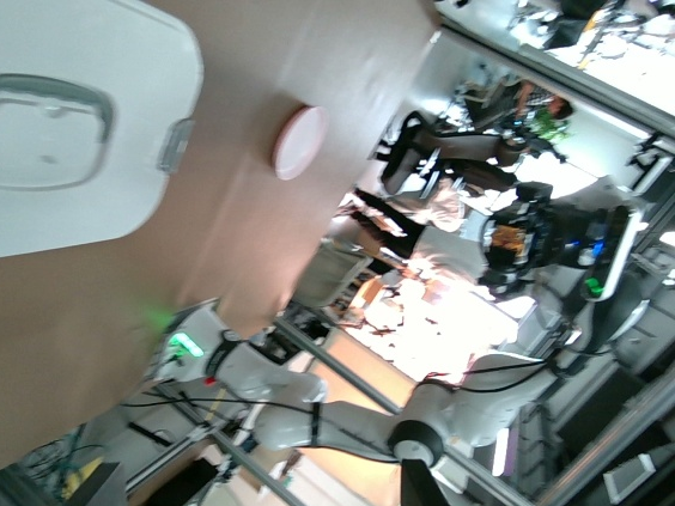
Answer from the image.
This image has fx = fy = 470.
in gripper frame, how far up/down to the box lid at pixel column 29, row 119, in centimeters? The gripper's vertical error to the box lid at pixel column 29, row 119, expressed in its own frame, is 17.8 cm up.
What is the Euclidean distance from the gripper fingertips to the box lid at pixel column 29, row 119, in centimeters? The fingertips are 33.5 cm from the box lid at pixel column 29, row 119.
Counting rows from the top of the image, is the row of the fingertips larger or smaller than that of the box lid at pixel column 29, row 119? The row number is larger for the fingertips.
